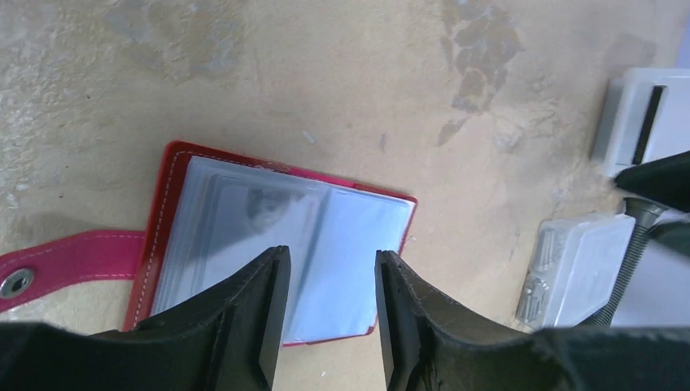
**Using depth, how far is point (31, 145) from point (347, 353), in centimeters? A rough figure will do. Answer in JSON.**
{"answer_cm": 21}

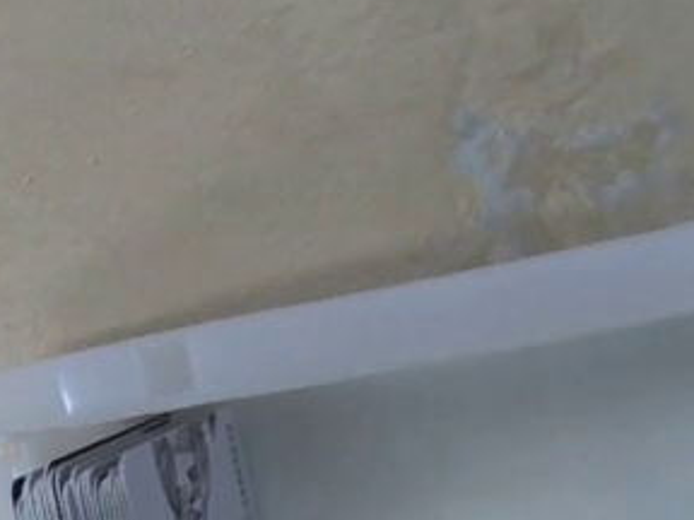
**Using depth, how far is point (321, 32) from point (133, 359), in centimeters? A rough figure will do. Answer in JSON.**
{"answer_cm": 8}

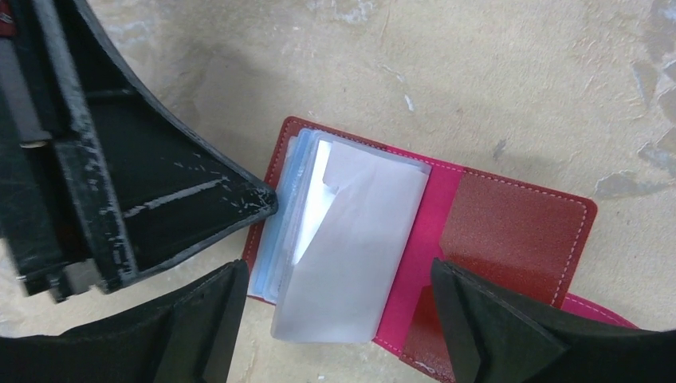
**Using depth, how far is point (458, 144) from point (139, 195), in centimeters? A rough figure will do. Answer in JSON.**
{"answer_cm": 15}

